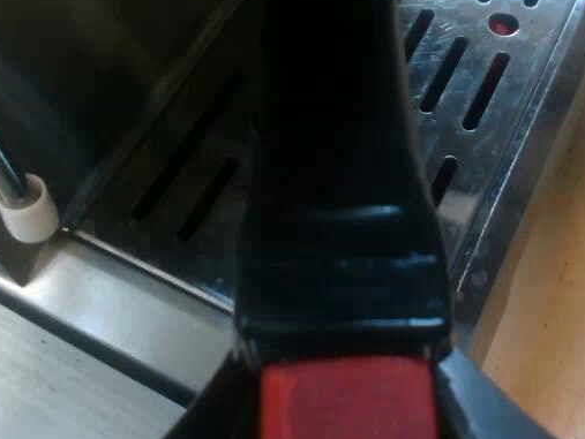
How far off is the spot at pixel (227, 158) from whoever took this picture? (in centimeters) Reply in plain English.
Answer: About 22.6 centimeters from the camera.
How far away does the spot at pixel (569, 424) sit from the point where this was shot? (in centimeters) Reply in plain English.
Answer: Close to 24.3 centimeters.
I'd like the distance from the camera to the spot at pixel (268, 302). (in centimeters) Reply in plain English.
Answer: I'd say 8.3 centimeters.
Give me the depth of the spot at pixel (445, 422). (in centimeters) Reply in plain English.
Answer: 8.7 centimeters, roughly.
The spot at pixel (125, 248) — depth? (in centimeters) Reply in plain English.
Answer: About 21.1 centimeters.
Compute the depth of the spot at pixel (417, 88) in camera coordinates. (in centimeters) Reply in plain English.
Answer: About 24.0 centimeters from the camera.
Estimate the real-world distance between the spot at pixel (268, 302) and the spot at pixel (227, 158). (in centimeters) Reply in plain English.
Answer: My estimate is 14.7 centimeters.
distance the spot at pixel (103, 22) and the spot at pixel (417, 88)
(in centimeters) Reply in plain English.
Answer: That's roughly 10.6 centimeters.
